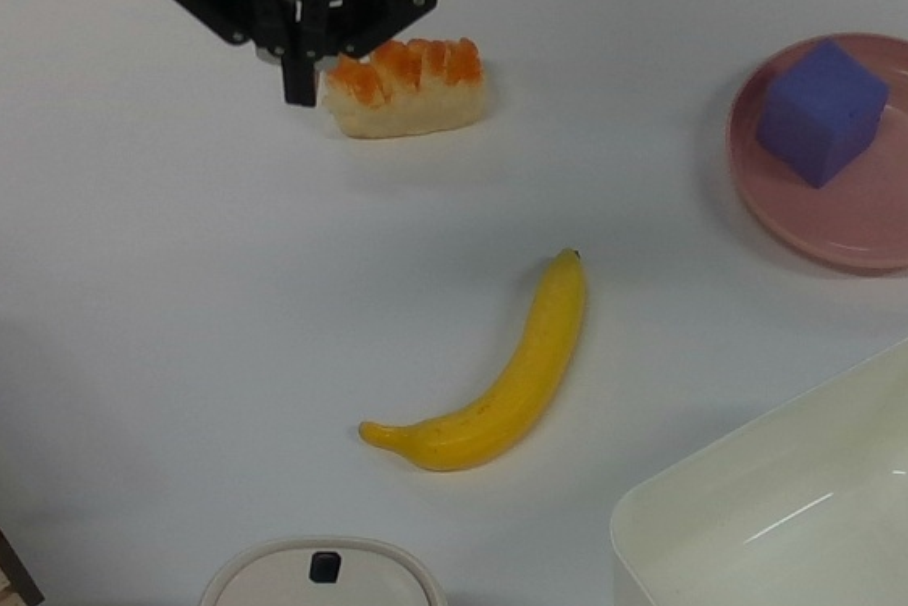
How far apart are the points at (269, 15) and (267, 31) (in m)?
0.017
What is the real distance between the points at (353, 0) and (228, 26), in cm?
5.7
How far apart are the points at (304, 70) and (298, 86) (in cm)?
2.1
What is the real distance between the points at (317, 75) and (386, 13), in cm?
6.4
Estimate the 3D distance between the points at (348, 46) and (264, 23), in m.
0.039
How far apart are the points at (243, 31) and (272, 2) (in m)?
0.032
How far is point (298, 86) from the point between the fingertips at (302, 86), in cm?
1.1
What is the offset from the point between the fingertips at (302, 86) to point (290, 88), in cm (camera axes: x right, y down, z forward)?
-0.3, 0.5, -1.6
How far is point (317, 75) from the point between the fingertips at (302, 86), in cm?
2.2
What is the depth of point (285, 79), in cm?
67.7
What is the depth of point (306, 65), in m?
0.667
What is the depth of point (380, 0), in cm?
63.3
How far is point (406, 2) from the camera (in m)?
0.622
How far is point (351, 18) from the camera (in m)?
0.651
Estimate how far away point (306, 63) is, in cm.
66.7
